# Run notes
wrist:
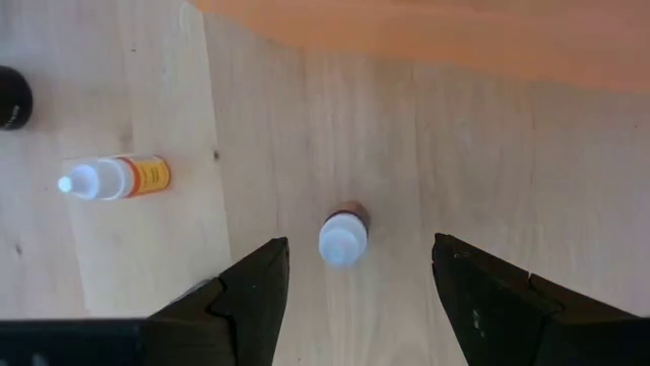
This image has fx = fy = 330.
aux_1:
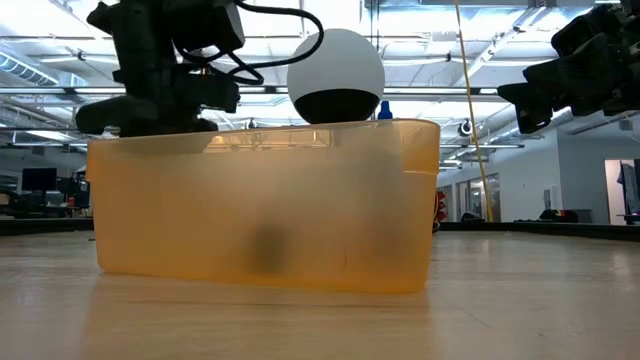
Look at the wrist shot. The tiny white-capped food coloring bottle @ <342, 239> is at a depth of 4.6 inches.
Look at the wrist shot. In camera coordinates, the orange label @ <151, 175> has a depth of 6.1 inches.
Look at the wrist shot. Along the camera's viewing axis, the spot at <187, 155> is 6.5 inches out.
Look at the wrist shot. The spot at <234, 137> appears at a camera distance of 6.3 inches.
